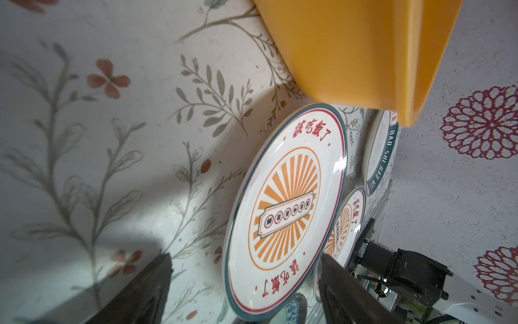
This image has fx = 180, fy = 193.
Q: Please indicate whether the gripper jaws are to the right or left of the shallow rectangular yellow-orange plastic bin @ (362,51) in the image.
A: left
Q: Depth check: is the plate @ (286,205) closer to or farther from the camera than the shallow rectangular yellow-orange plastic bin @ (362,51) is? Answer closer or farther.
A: farther
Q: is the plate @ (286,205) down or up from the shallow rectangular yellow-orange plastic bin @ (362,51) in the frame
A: down
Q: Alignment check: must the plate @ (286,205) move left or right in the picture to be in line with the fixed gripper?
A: left
